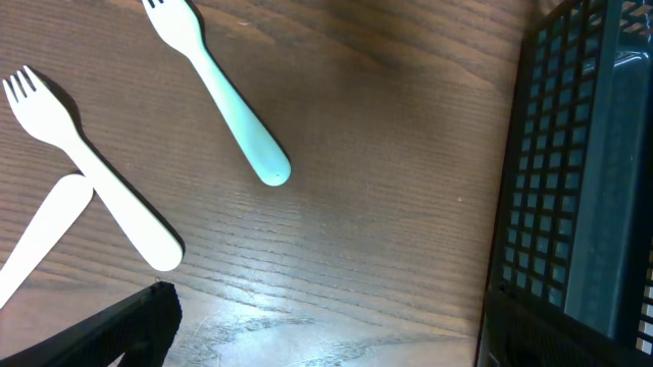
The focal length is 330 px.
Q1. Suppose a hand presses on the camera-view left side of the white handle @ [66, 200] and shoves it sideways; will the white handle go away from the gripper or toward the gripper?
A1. toward the gripper

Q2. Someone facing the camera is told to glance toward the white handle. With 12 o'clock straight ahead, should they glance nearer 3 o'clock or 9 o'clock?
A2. 3 o'clock

